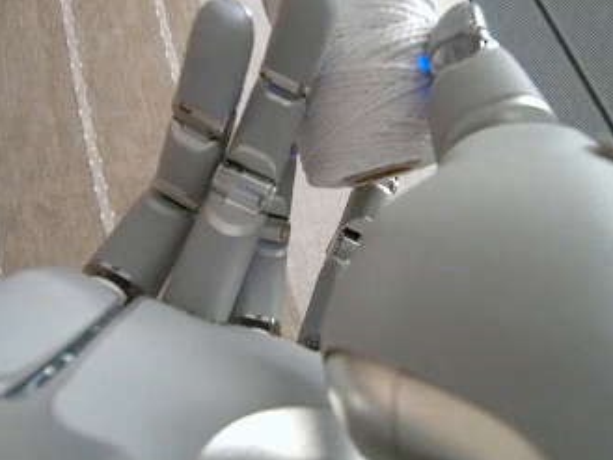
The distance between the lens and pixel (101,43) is 18 inches.
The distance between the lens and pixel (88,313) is 3 inches.
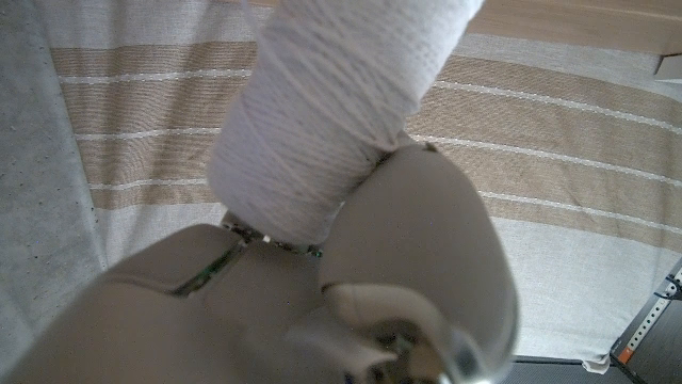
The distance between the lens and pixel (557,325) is 28 inches.
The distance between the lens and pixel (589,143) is 22 inches.
